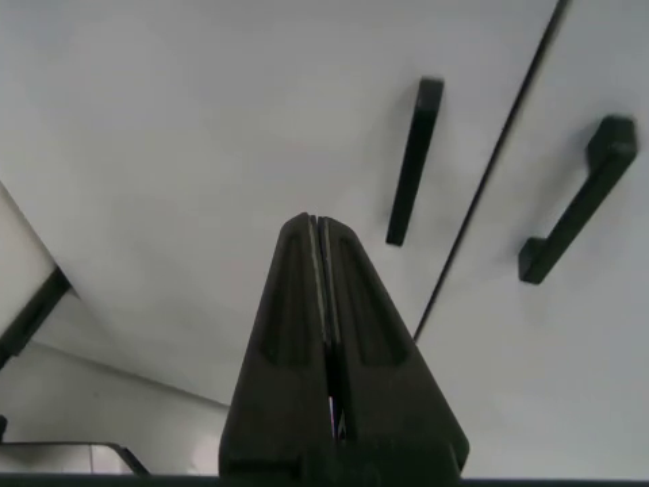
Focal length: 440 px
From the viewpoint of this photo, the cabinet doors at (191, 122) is 28 centimetres away.
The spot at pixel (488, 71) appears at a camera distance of 21 centimetres.
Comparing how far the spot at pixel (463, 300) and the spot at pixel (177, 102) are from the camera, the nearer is the spot at pixel (177, 102).
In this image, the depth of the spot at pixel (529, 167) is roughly 23 centimetres.
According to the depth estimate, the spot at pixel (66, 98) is 29 centimetres from the camera.
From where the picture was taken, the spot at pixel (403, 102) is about 23 centimetres away.
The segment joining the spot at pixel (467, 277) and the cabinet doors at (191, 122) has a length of 21 centimetres.
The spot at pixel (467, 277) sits 30 centimetres from the camera.
